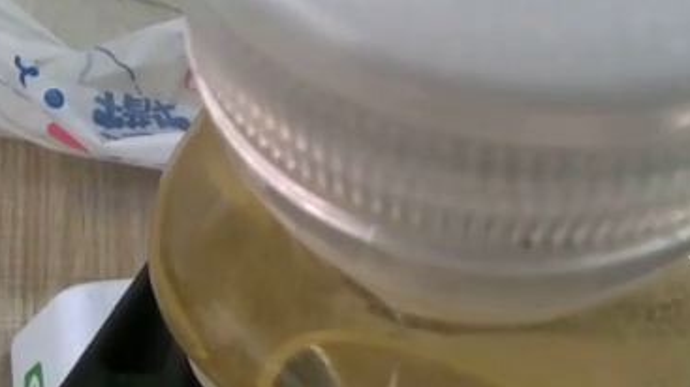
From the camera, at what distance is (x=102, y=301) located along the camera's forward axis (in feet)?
0.568

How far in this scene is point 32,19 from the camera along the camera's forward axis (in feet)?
0.878

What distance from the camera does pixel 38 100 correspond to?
18.7 centimetres

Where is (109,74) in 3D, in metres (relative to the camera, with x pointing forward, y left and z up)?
(0.274, 0.101, 0.051)

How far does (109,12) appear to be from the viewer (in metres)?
0.294

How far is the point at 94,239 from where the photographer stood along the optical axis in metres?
0.241

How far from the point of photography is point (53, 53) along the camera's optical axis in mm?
265

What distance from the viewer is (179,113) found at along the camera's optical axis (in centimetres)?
27.9

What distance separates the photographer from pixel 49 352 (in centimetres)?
17.4

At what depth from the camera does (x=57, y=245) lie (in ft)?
0.761
